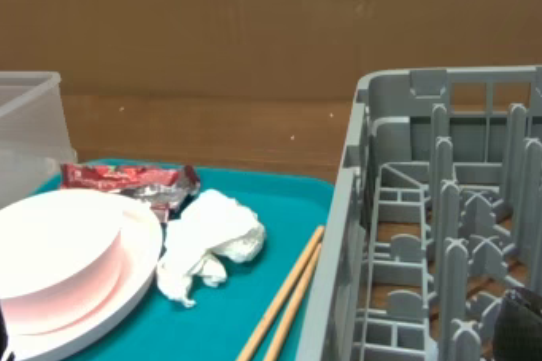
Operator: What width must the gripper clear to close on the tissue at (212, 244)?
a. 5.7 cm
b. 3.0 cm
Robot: a.
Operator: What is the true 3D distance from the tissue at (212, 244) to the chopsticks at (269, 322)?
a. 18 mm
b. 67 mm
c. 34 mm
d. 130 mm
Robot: b.
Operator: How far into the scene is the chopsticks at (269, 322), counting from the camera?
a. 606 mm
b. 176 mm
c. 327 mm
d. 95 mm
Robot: c.
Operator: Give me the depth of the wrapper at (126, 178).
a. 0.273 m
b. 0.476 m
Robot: b.
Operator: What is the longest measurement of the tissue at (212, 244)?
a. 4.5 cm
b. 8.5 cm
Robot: b.
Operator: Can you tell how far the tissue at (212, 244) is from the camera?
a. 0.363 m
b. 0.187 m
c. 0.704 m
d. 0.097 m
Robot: a.
